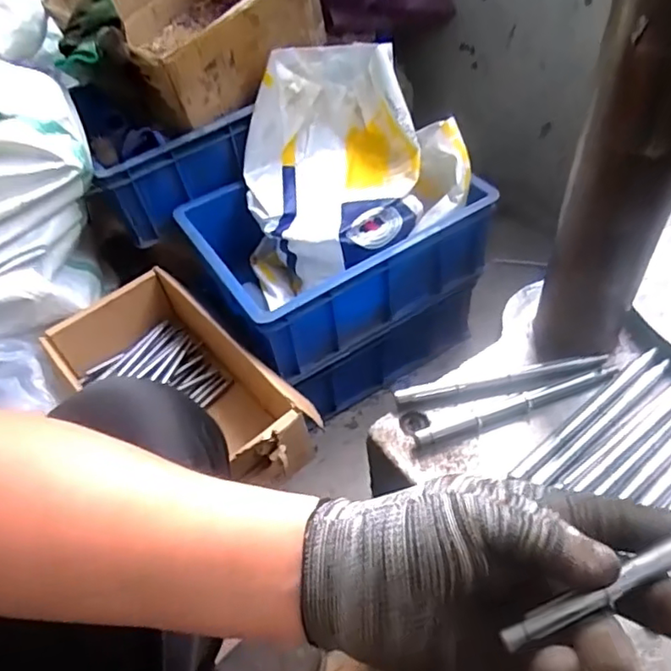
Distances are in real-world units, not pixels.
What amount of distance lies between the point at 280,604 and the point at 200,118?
0.73 meters

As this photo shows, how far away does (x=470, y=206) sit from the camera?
0.84m

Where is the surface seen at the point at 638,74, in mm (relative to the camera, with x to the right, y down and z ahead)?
(154, -133, 306)

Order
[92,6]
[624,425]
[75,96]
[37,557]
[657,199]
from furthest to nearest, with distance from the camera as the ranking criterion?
[75,96], [92,6], [624,425], [657,199], [37,557]

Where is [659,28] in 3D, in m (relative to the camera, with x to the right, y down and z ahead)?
(0.153, -0.145, 0.284)

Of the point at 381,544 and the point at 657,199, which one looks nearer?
the point at 381,544

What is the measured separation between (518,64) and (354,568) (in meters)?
1.15

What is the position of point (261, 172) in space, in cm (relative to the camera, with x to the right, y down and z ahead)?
(-11.3, -25.1, 92.5)

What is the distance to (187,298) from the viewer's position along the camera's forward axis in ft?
2.91

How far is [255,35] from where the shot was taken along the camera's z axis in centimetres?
83.3

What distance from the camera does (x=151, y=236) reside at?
940 mm

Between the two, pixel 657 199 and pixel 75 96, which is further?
pixel 75 96

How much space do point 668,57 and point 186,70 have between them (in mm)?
649

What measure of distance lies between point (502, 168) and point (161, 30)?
28.43 inches

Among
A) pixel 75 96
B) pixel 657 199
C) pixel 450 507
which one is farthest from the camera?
pixel 75 96

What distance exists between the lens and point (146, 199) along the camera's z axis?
88.0cm

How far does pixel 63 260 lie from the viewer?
0.90 meters

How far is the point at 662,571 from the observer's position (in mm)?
249

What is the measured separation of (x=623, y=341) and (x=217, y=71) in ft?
2.08

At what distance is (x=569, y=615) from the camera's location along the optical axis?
25.0 centimetres

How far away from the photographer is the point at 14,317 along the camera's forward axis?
83.3 cm

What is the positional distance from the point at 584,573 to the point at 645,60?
245mm

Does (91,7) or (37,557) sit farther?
(91,7)
